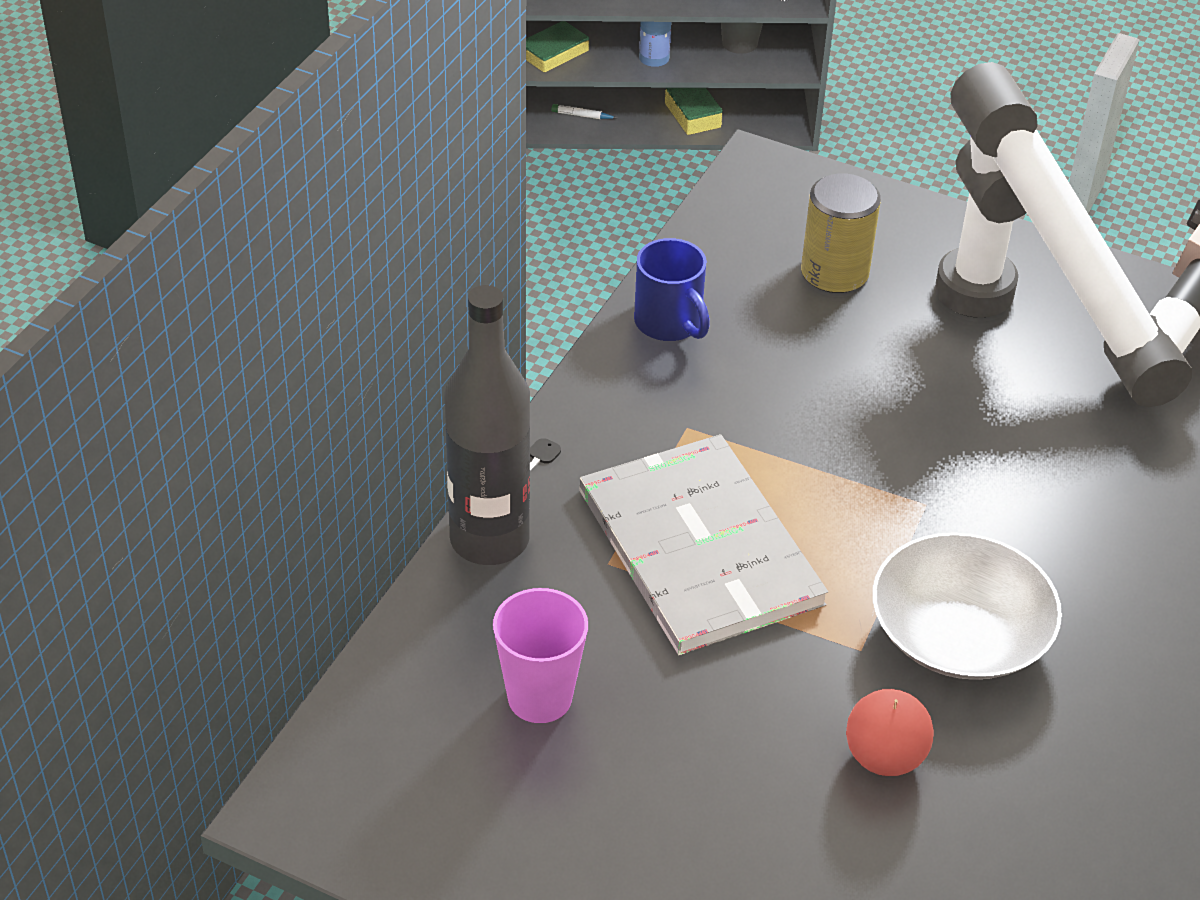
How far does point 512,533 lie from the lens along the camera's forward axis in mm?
1967

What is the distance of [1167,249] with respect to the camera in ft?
11.568

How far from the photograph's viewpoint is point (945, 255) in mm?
2269

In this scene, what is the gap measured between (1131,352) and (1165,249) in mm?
1486

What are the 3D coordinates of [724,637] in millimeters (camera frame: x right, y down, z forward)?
(113, 171, 1932)

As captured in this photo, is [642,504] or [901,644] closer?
[901,644]

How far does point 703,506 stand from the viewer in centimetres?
202.1

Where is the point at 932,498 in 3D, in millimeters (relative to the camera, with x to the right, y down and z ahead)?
(323, 47, 2063)

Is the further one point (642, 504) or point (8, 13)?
point (8, 13)

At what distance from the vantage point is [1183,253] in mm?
2209

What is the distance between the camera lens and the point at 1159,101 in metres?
3.818

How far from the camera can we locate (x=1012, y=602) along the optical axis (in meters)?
1.956

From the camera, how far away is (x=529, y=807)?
1.797 metres

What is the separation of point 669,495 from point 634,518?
46 millimetres

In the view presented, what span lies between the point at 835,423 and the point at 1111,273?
31.0 cm

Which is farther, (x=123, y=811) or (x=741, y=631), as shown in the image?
(x=123, y=811)

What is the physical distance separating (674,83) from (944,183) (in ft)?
1.624
